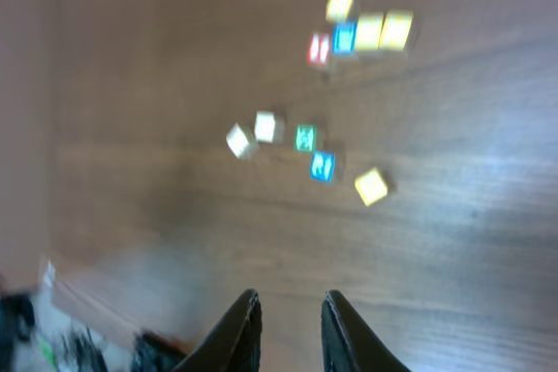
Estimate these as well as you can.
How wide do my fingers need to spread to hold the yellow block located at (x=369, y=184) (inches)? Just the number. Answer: 1.2
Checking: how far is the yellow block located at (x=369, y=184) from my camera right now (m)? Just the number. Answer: 0.388
